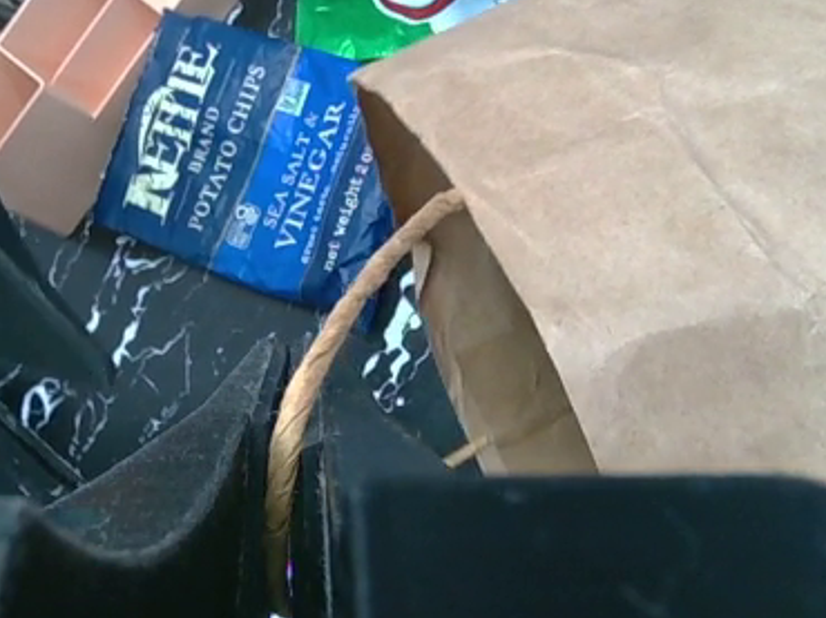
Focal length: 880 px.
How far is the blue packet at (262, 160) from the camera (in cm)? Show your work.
Actual size ≈ 14.0 cm
Endpoints: (223, 274), (301, 51)
Size in pixels = √((301 − 223)² + (274 − 51)²) = 236 px
Distance = focal length × actual size / size in pixels = 880 × 14.0 / 236 = 52.2 cm
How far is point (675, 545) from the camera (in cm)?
3.3
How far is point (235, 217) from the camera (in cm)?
51.8
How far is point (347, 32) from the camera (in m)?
0.533
